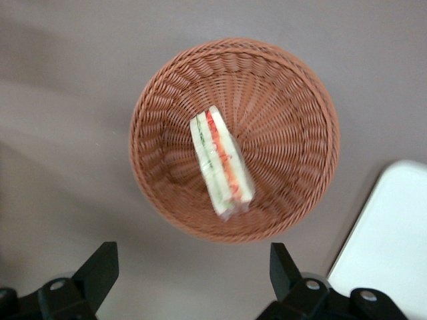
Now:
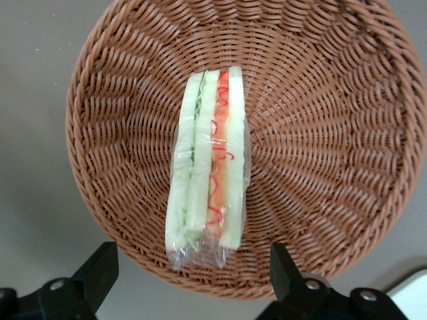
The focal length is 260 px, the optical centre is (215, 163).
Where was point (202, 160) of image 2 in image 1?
[216, 165]
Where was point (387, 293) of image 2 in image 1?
[371, 196]
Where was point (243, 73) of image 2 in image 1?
[218, 105]
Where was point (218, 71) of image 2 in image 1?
[204, 112]
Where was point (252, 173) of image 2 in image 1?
[249, 158]
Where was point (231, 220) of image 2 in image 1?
[243, 187]
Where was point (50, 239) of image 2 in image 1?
[147, 253]
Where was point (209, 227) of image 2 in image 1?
[233, 195]
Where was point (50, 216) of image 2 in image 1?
[141, 238]
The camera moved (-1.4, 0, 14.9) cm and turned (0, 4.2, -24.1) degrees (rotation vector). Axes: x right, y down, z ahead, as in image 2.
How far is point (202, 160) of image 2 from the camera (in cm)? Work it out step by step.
Match in image 1: (216, 165)
Lens distortion: small
Without the rotation = (216, 165) rotated by (0, -4.2, 24.1) degrees = (197, 161)
Parallax in x = 197 - 202 = -5 px, too small to triangulate
Depth ~ 17.4 cm
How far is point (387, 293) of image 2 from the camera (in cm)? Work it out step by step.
Match in image 1: (371, 196)
Lens distortion: small
Without the rotation = (371, 196) rotated by (0, -4.2, 24.1) degrees = (321, 250)
Parallax in x = 321 - 387 = -66 px
Pixels from centre = 321 - 215 = 106 px
Depth = (focal length * move right - pixels from centre * move ahead) / parallax = (260 * (-1.4) - 106 * 14.9) / (-66) = (-364 - 1579.4) / (-66) = -1943.4 / (-66) = 29.4 cm
